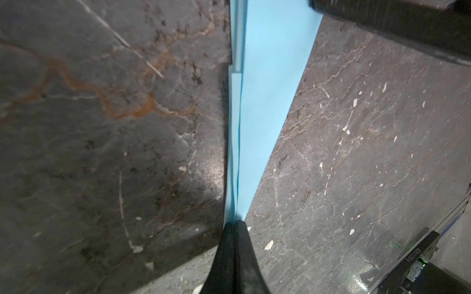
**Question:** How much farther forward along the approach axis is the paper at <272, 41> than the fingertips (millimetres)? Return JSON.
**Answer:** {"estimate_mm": 26}

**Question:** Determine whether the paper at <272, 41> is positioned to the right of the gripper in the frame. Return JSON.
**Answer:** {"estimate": true}

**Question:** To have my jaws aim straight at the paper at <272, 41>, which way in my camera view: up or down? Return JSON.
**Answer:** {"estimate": "up"}

